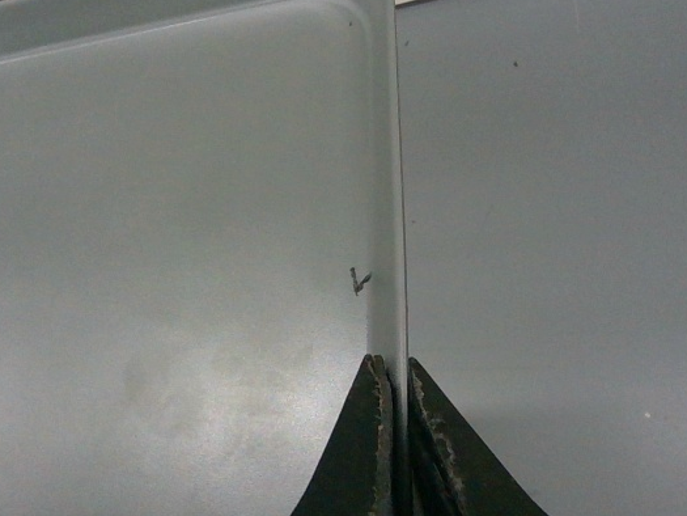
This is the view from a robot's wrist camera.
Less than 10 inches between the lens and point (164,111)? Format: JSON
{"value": true}
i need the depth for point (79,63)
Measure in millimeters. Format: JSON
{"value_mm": 165}
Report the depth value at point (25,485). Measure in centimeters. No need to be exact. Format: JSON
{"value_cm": 11}
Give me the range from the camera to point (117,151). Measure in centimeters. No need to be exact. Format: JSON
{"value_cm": 15}
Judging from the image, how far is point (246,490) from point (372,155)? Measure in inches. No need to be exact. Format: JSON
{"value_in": 3}
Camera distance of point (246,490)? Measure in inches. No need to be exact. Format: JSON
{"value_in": 4}
